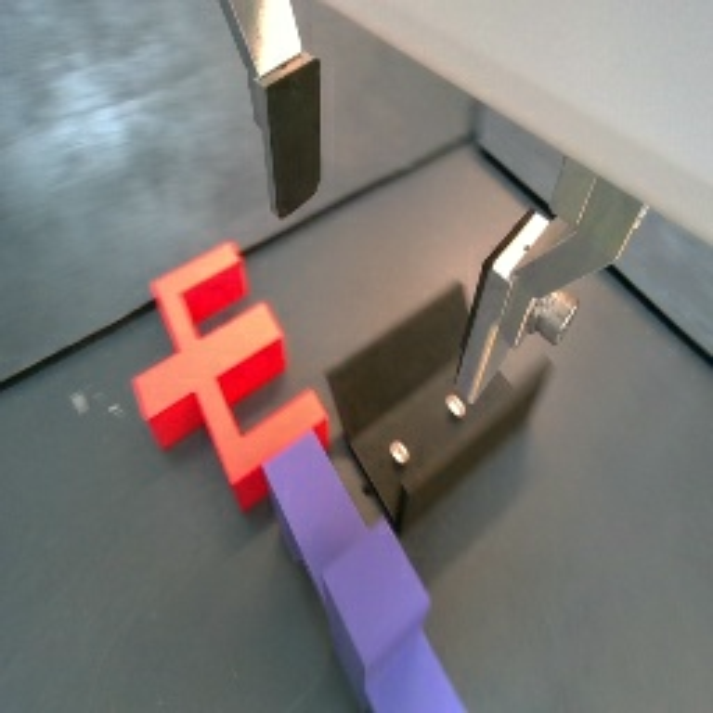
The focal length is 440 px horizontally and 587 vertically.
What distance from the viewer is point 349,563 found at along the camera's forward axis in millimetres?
168

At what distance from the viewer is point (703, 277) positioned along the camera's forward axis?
1.116 feet

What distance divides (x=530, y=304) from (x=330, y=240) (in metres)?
0.312

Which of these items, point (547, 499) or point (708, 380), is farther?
point (708, 380)

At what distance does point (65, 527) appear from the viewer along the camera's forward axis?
0.279m

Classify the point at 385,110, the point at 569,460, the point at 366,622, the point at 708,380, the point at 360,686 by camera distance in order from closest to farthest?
1. the point at 366,622
2. the point at 360,686
3. the point at 569,460
4. the point at 708,380
5. the point at 385,110

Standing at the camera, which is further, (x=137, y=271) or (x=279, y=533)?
(x=137, y=271)

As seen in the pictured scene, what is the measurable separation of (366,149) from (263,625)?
0.333m

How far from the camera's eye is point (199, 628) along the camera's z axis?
0.251 m

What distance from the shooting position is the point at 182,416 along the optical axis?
0.982 ft

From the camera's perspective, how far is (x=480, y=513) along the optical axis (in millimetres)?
282

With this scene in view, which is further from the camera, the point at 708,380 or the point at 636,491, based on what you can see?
the point at 708,380

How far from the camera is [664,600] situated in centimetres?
25.6

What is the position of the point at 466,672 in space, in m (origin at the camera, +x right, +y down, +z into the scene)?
(0.066, 0.130, 0.240)

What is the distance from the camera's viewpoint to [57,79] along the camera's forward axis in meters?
0.329

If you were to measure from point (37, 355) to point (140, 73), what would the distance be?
0.187 m

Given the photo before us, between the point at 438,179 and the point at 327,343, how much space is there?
0.649 ft

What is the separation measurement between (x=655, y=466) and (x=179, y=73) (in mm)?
428

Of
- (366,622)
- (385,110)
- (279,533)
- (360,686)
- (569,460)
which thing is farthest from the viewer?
(385,110)

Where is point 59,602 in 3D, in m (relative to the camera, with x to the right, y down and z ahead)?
(-0.172, 0.109, 0.258)

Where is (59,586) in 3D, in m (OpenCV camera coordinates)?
(-0.175, 0.103, 0.262)

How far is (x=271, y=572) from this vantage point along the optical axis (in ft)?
0.872

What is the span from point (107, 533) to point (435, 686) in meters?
0.216
